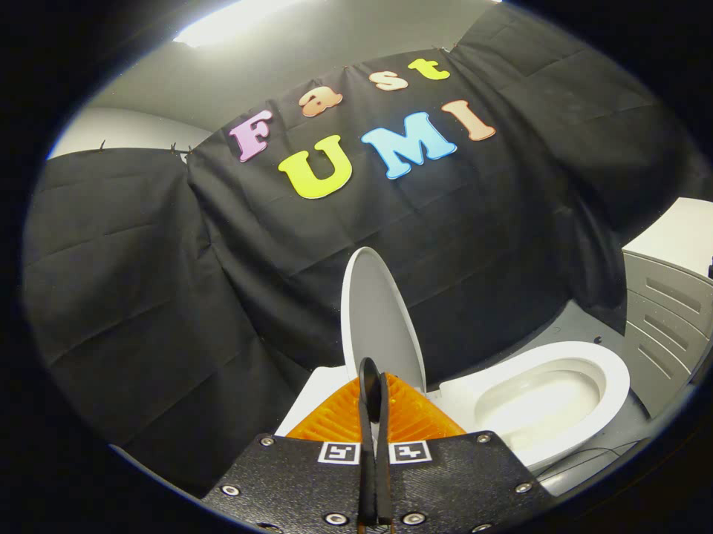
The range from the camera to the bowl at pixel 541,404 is 314 mm.
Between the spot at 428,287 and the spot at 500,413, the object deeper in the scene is the spot at 428,287.
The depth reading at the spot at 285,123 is 949 mm.
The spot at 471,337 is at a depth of 1064 mm.
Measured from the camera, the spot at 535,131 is 772 mm away.
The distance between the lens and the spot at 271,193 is 991 mm.
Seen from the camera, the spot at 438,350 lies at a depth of 1079 mm.
